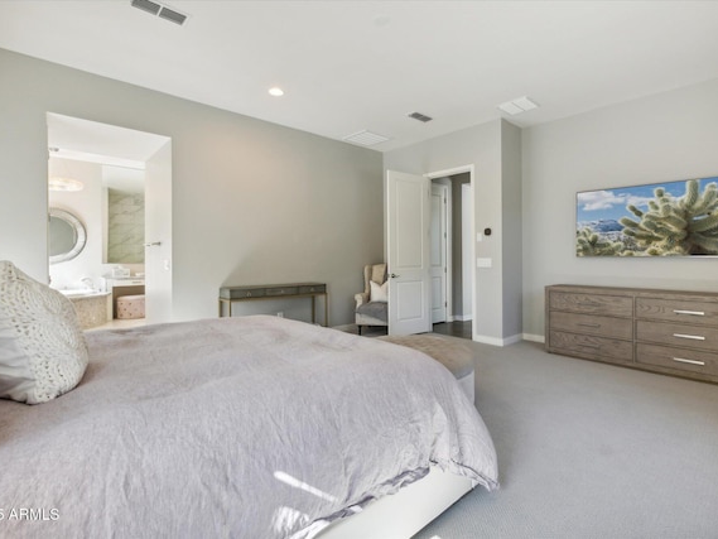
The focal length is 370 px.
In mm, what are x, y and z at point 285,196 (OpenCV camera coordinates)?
(-942, -951, 4902)

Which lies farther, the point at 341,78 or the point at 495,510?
the point at 341,78

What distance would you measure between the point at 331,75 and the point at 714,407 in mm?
4049

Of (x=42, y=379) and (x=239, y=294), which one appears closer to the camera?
(x=42, y=379)

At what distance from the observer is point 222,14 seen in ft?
8.57

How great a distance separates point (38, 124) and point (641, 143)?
5741 mm

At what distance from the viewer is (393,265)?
4959 millimetres

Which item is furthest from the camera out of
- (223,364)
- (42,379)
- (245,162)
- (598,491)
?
(245,162)

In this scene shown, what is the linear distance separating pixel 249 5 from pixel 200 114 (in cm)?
193

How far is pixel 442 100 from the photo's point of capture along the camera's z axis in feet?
13.0

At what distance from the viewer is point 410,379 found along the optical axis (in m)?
1.46

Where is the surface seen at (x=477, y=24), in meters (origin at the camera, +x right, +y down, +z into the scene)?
(0.86, -1.76, 2.66)

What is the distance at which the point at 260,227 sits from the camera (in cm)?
469

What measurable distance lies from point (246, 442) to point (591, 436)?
2185 millimetres

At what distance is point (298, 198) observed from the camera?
5.02 meters

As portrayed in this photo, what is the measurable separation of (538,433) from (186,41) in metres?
3.76

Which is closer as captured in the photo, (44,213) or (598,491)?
(598,491)

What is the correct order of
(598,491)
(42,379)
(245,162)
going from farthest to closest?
(245,162), (598,491), (42,379)

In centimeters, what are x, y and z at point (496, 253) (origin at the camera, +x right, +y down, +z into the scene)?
(171, -20, 456)

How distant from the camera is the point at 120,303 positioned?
6.64m

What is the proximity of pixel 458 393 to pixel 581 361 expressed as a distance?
294cm

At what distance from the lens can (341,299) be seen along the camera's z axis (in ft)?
17.9

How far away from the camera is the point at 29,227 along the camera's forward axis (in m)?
3.26
